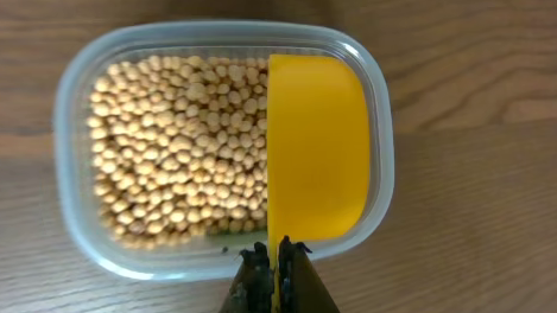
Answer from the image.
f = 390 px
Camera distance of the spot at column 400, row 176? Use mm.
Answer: ~294 millimeters
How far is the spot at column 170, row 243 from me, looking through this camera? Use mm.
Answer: ~190 millimeters
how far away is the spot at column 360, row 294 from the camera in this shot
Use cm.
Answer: ~28.5 centimeters
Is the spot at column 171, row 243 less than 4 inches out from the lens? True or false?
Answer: false
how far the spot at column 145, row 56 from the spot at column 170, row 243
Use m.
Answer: ~0.093 meters
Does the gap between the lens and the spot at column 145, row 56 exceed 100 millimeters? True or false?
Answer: true
